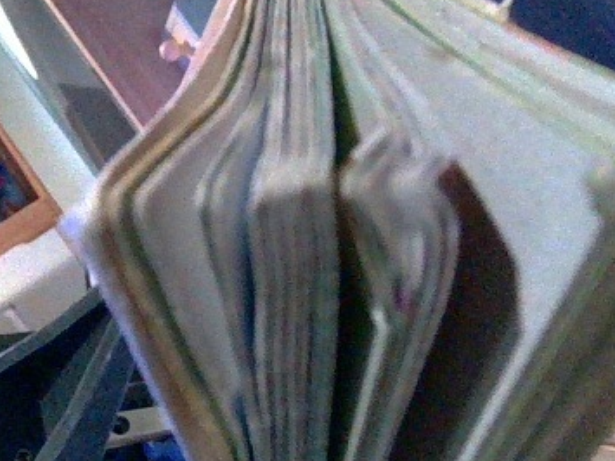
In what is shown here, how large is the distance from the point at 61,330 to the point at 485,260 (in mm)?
187

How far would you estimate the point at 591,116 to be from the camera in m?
0.06

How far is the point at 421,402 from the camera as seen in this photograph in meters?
0.07

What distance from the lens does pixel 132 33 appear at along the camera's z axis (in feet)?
2.58

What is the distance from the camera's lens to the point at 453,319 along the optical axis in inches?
2.53

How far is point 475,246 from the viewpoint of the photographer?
0.209 feet

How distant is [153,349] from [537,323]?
0.03m

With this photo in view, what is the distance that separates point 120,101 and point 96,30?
3.39 inches

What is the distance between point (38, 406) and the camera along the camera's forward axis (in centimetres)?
22.5

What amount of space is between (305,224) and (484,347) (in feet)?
0.06

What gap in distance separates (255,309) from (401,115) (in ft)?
0.07

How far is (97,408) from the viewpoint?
199 millimetres

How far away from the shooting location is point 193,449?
0.202 ft

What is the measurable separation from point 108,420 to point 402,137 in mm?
169

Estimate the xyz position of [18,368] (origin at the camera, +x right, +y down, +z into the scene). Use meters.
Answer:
(-0.098, 0.047, 0.223)

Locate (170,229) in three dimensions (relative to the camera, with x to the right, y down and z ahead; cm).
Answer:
(-1.2, 0.0, 5.8)

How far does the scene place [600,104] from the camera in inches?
2.56

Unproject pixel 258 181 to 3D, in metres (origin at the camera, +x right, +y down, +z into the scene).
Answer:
(-0.004, -0.004, 0.059)
